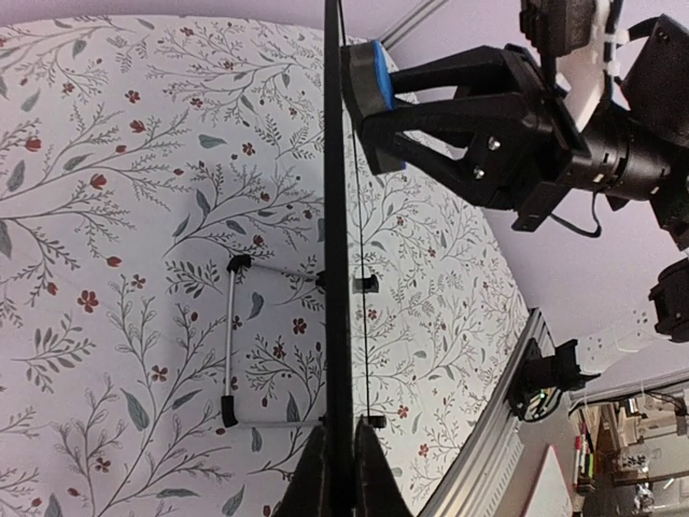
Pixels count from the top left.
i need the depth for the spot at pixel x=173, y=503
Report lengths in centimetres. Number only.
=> 21.7
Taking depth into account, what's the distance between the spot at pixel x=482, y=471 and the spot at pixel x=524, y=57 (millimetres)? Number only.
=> 532
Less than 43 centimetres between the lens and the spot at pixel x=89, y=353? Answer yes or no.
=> Yes.
